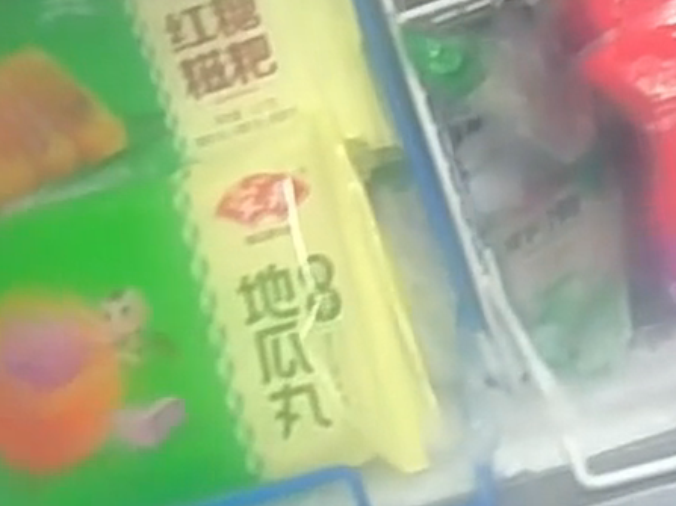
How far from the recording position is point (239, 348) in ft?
1.661

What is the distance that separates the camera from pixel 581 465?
1.622 ft

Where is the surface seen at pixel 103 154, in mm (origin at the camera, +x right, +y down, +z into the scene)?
(-124, -52, 581)

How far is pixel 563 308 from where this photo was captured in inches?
25.00

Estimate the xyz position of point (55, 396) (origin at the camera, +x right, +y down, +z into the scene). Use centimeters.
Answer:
(-13.6, 6.9, 52.9)

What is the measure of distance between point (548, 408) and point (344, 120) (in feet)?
0.598

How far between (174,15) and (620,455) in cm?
31.0

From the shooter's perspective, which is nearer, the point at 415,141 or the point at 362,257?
the point at 362,257

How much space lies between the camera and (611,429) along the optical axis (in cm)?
50.0

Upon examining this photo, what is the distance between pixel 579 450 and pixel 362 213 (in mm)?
154

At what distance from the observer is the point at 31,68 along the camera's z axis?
0.574 meters

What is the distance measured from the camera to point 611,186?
2.336ft

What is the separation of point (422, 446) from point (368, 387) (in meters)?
0.044

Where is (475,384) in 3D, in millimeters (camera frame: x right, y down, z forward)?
(71, 68, 564)

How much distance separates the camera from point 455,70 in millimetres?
603

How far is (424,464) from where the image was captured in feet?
1.708

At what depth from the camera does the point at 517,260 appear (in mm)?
690

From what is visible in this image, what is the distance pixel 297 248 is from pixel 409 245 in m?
0.167

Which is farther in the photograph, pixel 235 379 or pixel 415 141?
pixel 415 141

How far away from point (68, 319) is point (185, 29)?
0.162 m
